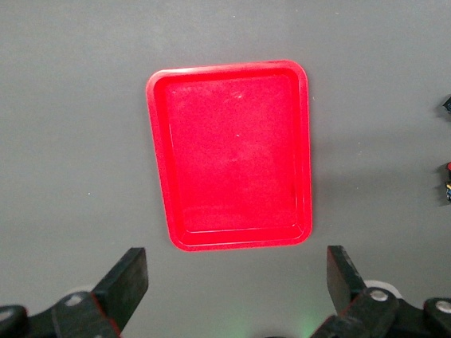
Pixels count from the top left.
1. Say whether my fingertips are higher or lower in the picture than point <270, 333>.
higher
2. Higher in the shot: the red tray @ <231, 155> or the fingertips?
the red tray @ <231, 155>
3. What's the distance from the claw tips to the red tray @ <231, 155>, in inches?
around 15.7 in
